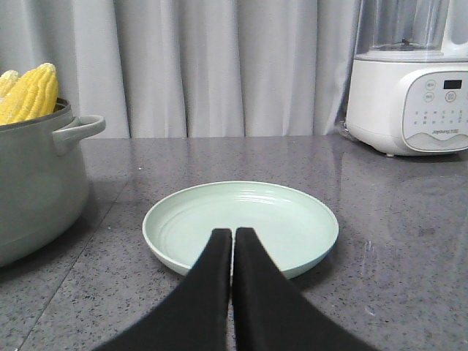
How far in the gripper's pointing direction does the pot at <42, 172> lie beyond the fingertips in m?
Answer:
About 0.21 meters
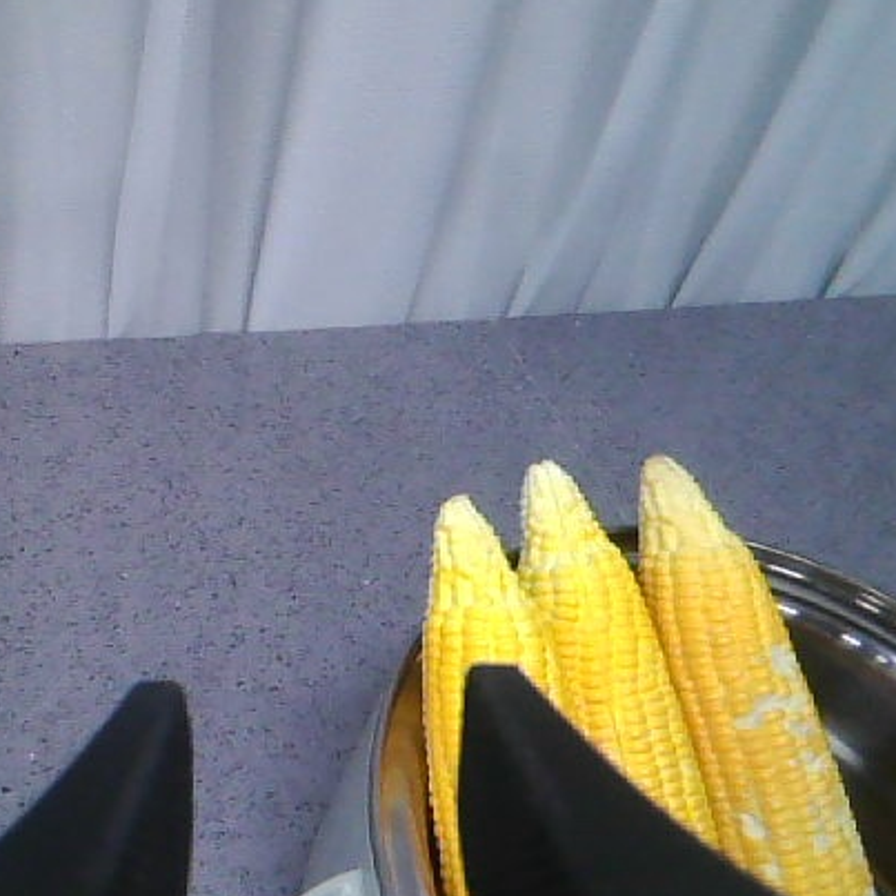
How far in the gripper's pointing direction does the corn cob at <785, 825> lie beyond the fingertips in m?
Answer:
About 0.17 meters
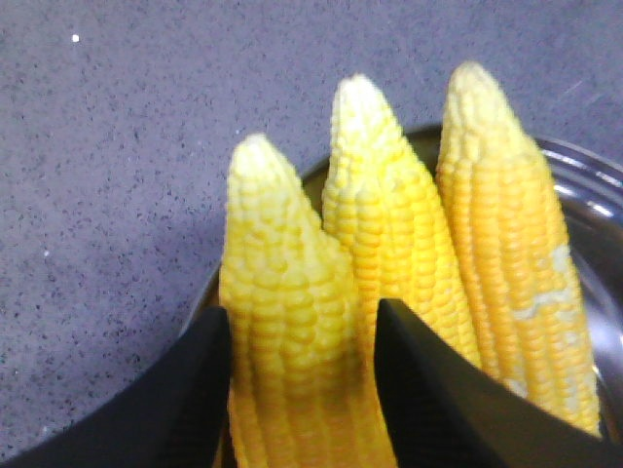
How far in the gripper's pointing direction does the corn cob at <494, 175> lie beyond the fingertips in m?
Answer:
About 0.05 meters
